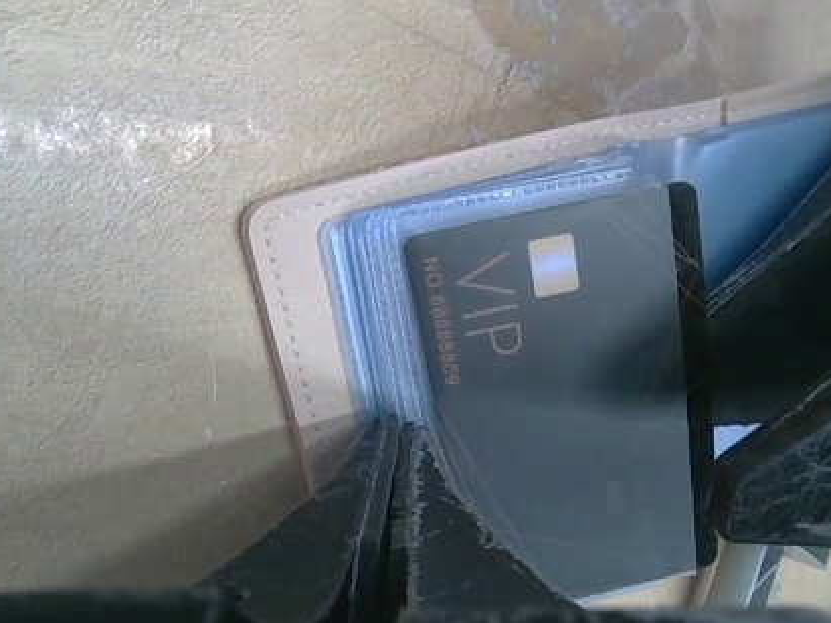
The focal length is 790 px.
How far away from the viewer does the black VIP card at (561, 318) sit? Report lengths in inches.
6.0 inches.
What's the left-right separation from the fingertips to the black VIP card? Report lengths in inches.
Right 1.2 inches.
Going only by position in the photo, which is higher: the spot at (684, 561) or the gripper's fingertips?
The gripper's fingertips.
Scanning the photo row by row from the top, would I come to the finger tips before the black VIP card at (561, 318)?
No.
